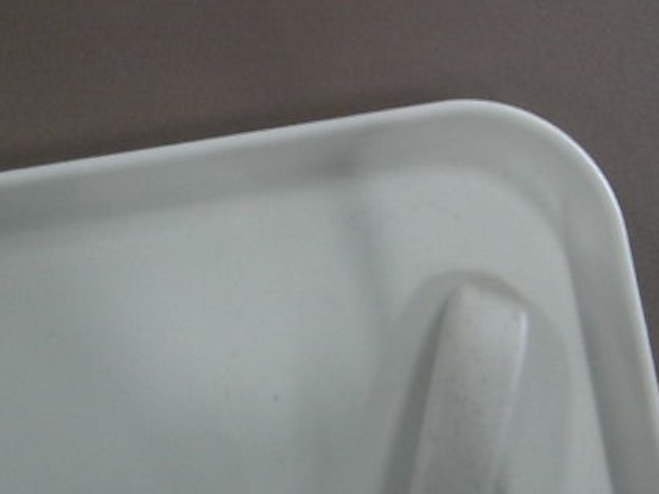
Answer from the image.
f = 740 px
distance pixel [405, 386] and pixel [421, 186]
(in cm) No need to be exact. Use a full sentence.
The Euclidean distance from pixel [405, 386] to pixel [421, 186] measures 4 centimetres.

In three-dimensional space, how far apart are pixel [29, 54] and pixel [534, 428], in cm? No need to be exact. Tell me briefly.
Straight-line distance, pixel [29, 54] to pixel [534, 428]: 14 centimetres.

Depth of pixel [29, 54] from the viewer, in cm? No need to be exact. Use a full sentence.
Pixel [29, 54] sits 16 centimetres from the camera.

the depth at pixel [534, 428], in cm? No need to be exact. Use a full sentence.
The scene depth at pixel [534, 428] is 16 centimetres.

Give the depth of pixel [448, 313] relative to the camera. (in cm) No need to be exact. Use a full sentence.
The camera's distance to pixel [448, 313] comes out to 16 centimetres.

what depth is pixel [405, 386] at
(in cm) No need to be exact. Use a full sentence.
The estimated depth of pixel [405, 386] from the camera is 16 centimetres.

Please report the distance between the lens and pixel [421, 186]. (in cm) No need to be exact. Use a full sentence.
The z-distance from the camera to pixel [421, 186] is 16 centimetres.

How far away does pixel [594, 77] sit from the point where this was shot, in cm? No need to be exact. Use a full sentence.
From the viewpoint of this photo, pixel [594, 77] is 17 centimetres away.

